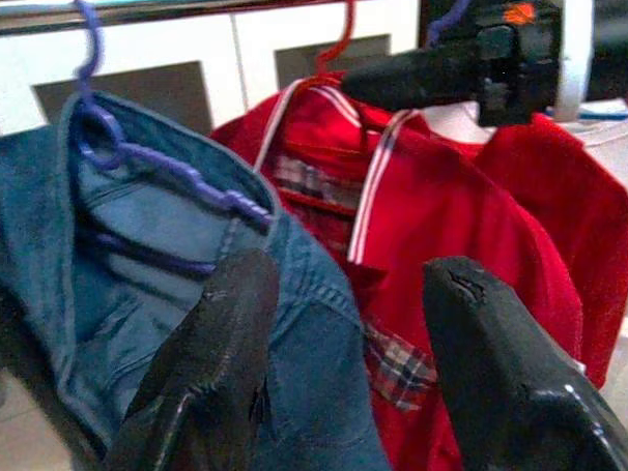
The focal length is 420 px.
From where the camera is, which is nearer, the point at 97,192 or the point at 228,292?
the point at 228,292

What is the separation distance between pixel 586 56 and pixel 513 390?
18.9 centimetres

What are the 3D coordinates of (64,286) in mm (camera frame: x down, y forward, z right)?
(32, 264, -158)

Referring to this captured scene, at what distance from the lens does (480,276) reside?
8.1 centimetres

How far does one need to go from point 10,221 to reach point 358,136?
0.249 metres

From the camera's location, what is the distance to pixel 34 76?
0.537 meters

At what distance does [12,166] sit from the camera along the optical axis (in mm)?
257

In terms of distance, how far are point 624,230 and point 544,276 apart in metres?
0.120

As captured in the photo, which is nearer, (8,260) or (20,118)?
(8,260)

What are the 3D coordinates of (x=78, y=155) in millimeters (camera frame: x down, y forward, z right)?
(-48, 252, -143)

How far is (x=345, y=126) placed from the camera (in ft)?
1.135

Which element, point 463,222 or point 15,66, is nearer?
point 463,222

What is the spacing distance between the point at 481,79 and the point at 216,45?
1.711 feet

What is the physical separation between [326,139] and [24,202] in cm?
21.8

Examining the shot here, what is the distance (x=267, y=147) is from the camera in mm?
342

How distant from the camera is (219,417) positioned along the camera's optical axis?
61 millimetres

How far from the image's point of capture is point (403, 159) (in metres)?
0.296

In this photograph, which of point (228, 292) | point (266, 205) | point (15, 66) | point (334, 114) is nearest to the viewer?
point (228, 292)

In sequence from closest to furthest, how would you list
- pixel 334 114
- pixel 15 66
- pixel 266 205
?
pixel 266 205
pixel 334 114
pixel 15 66

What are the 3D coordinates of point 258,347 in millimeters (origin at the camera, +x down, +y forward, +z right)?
(20, 75, -10)

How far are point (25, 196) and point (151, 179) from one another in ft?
0.258

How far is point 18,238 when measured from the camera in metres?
0.261

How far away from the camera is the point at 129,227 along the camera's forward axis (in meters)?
0.266
